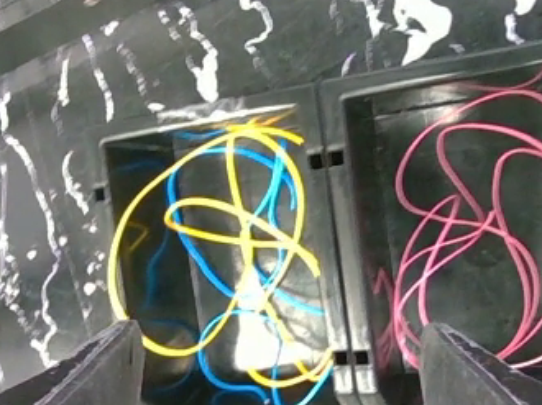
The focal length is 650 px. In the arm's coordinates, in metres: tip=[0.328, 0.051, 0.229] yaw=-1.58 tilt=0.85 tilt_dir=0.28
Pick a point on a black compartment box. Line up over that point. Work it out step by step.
Black compartment box: at (173, 300)
Spot straight below the gripper: (407, 260)
Gap right in the image ≈ -0.130 m
Gap up in the image ≈ -0.023 m
Image right, in the arm's axes = (cos(yaw), sin(yaw)) = (cos(-1.58), sin(-1.58)) = (-0.009, -1.000)
Image up, in the arm's axes = (-sin(yaw), cos(yaw)) = (1.000, -0.009)
Move = gap right × image right + gap up × image up = -0.130 × (-0.009, -1.000) + (-0.023) × (1.000, -0.009) = (-0.022, 0.130) m
Goal = tip + move = (0.328, 0.051) + (-0.022, 0.130) = (0.306, 0.181) m
Length of the move = √((-0.022)² + 0.130²) = 0.132 m
Lined up to begin with (within 0.02 m)? 0.132 ≥ 0.02, so no
